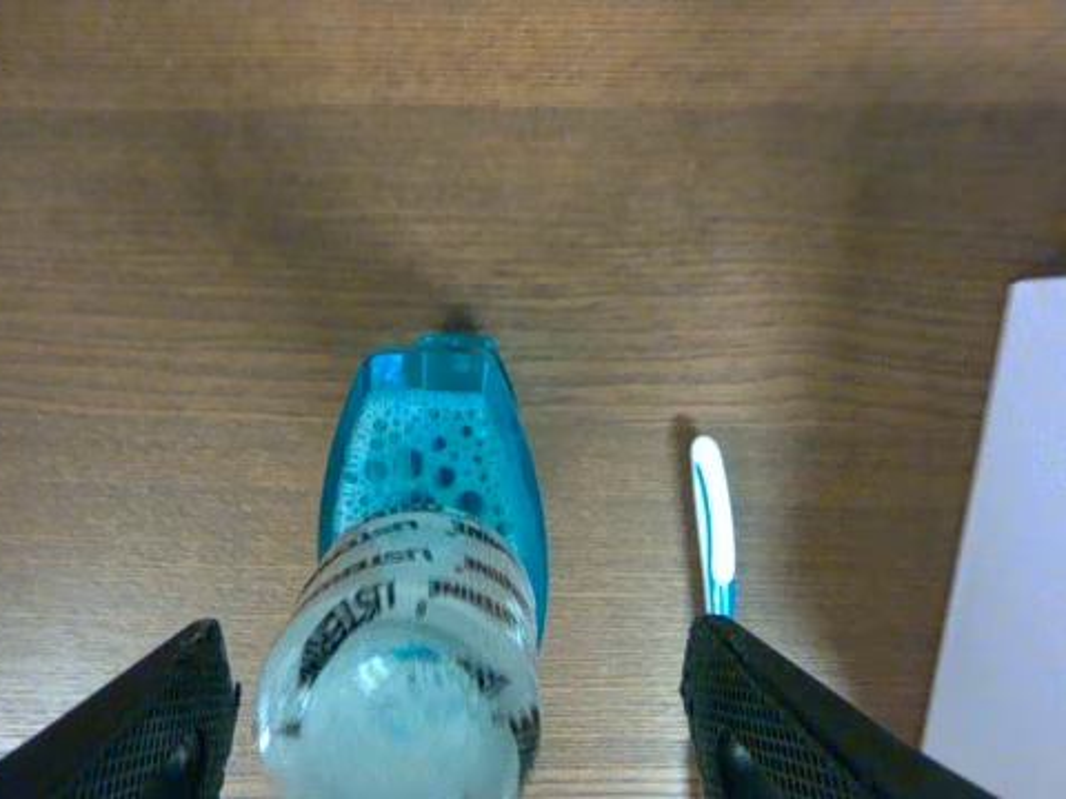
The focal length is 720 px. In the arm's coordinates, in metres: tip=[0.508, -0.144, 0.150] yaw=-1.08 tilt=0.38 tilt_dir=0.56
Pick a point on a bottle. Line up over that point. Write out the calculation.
Bottle: at (398, 702)
Where the gripper would land: (459, 656)
Offset right in the image ~ -0.006 m
Offset up in the image ~ 0.001 m
Image right, in the arm's axes = (cos(yaw), sin(yaw)) = (cos(-1.08), sin(-1.08)) = (0.471, -0.882)
Image up, in the arm's axes = (-sin(yaw), cos(yaw)) = (0.882, 0.471)
Move = offset right * image right + offset up * image up = -0.006 * (0.471, -0.882) + 0.001 * (0.882, 0.471) = (-0.002, 0.006) m
Goal = tip + move = (0.508, -0.144) + (-0.002, 0.006) = (0.506, -0.138) m
Distance to move = sqrt((-0.002)**2 + 0.006**2) = 0.006 m
Lined up already (within 0.02 m)? 0.006 < 0.02, so yes
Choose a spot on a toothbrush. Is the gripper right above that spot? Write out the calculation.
Toothbrush: at (709, 467)
Where the gripper would land: (459, 656)
Offset right in the image ~ 0.077 m
Offset up in the image ~ 0.001 m
Image right, in the arm's axes = (cos(yaw), sin(yaw)) = (cos(-1.08), sin(-1.08)) = (0.471, -0.882)
Image up, in the arm's axes = (-sin(yaw), cos(yaw)) = (0.882, 0.471)
Move = offset right * image right + offset up * image up = 0.077 * (0.471, -0.882) + 0.001 * (0.882, 0.471) = (0.037, -0.067) m
Goal = tip + move = (0.508, -0.144) + (0.037, -0.067) = (0.545, -0.211) m
Distance to move = sqrt(0.037**2 + (-0.067)**2) = 0.077 m
Lined up (within 0.02 m)? 0.077 >= 0.02, so no
